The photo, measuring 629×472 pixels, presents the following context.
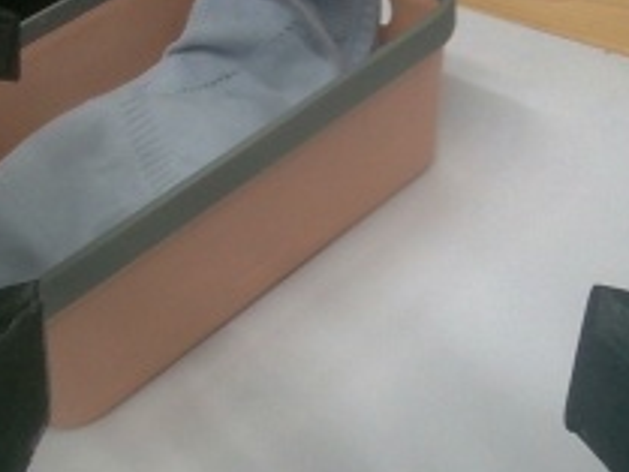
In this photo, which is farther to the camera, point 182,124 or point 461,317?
point 182,124

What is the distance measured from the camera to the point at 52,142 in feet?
1.046

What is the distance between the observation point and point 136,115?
326 millimetres

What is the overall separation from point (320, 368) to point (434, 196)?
0.111 meters

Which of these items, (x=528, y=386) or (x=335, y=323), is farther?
(x=335, y=323)

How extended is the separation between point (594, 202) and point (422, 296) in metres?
0.093

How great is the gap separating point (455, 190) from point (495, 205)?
0.021 m

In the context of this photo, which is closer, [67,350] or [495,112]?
[67,350]

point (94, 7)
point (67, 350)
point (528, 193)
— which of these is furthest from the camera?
point (94, 7)

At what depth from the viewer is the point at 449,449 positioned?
23.9cm

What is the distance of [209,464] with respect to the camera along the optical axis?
247mm

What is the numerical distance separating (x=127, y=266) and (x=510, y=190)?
0.624 feet

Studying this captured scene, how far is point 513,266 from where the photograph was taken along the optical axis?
0.970 feet

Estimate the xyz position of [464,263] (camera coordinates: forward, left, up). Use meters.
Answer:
(0.301, -0.066, -0.013)

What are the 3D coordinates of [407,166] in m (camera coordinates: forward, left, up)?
(0.330, -0.044, 0.033)

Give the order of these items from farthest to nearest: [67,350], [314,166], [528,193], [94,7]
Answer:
[94,7] > [528,193] > [314,166] > [67,350]

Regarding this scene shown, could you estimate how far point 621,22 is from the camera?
1.460 ft

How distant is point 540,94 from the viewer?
37.7cm

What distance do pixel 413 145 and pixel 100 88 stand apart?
0.191 metres

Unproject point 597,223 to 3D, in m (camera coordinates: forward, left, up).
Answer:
(0.306, -0.124, 0.005)

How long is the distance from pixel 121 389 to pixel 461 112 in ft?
0.775

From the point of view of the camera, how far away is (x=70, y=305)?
22.0 centimetres

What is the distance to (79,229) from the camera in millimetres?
299
